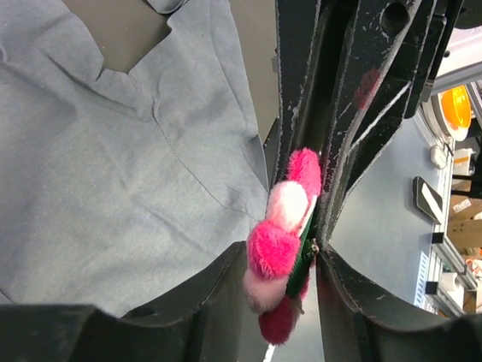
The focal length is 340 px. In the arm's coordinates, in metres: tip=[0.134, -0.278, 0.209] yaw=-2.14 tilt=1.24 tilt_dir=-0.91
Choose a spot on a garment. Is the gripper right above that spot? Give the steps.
Garment: pixel (133, 171)
Spot straight below the gripper: (125, 265)
Gap right in the picture ~ -0.004 m
Gap up in the picture ~ 0.082 m
Picture right, in the arm's axes = (cos(yaw), sin(yaw)) = (cos(-2.14), sin(-2.14)) = (-0.539, -0.842)
Picture up, in the arm's axes = (-sin(yaw), cos(yaw)) = (0.842, -0.539)
Move = gap right * picture right + gap up * picture up = -0.004 * (-0.539, -0.842) + 0.082 * (0.842, -0.539) = (0.071, -0.041) m
Target = tip + move = (0.134, -0.278) + (0.071, -0.041) = (0.205, -0.319) m
Length of the move = sqrt(0.071**2 + (-0.041)**2) = 0.082 m
Lined up (within 0.02 m)? 0.082 >= 0.02, so no
